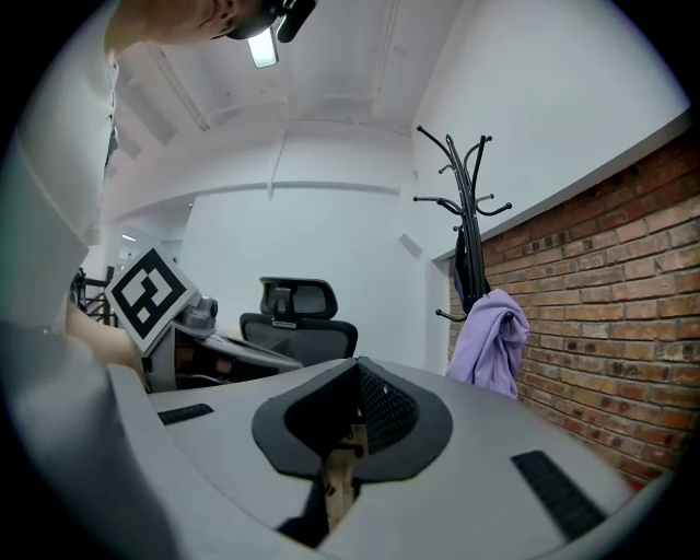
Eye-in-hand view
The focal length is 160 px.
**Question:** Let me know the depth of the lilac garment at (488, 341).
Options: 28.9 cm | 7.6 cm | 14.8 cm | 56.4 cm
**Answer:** 28.9 cm

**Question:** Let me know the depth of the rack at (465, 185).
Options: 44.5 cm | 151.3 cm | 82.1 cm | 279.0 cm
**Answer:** 44.5 cm

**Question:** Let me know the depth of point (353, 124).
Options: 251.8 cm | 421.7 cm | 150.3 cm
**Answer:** 150.3 cm

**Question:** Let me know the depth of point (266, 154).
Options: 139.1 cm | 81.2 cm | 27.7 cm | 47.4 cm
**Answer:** 139.1 cm

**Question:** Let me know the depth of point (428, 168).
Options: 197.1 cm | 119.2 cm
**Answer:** 119.2 cm

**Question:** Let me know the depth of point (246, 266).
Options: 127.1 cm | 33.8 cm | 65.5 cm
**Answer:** 127.1 cm

